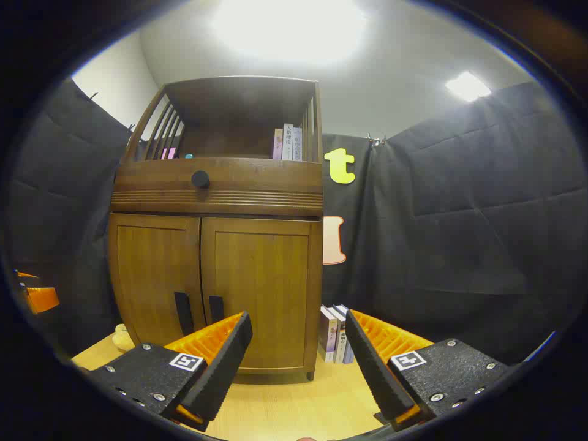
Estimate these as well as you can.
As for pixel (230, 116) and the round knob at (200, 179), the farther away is pixel (230, 116).
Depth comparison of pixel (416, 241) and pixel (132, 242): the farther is pixel (416, 241).
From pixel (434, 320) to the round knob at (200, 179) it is 97.2 cm.
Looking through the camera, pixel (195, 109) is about 66.6 cm away.
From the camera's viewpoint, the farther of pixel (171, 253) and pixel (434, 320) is pixel (434, 320).
